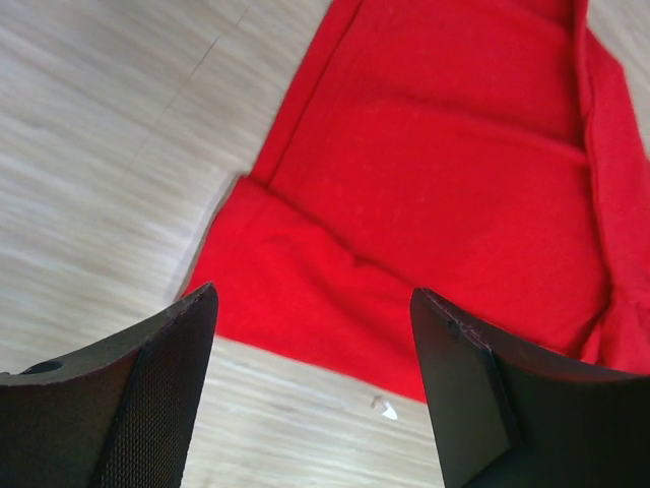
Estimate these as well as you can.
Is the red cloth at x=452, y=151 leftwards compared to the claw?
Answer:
Nope.
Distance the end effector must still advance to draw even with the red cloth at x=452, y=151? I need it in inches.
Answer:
5.9 in along the approach axis.
